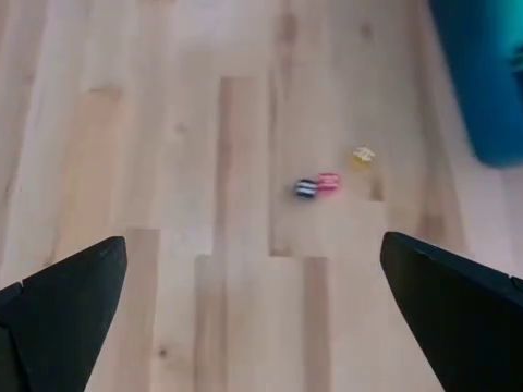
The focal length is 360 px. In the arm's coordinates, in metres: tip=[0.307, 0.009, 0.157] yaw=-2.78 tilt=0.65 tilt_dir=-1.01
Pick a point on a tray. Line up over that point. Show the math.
Tray: pixel (509, 98)
Going straight down, the gripper lands at: (276, 277)
Gap right in the image ~ 0.151 m
Gap up in the image ~ 0.105 m
Image right, in the arm's axes = (cos(yaw), sin(yaw)) = (cos(-2.78), sin(-2.78)) = (-0.935, -0.354)
Image up, in the arm's axes = (-sin(yaw), cos(yaw)) = (0.354, -0.935)
Move = gap right * image right + gap up * image up = 0.151 * (-0.935, -0.354) + 0.105 * (0.354, -0.935) = (-0.104, -0.152) m
Target = tip + move = (0.307, 0.009) + (-0.104, -0.152) = (0.203, -0.143) m
Length of the move = sqrt((-0.104)**2 + (-0.152)**2) = 0.184 m
Lined up before moving (within 0.02 m)? 0.184 >= 0.02, so no
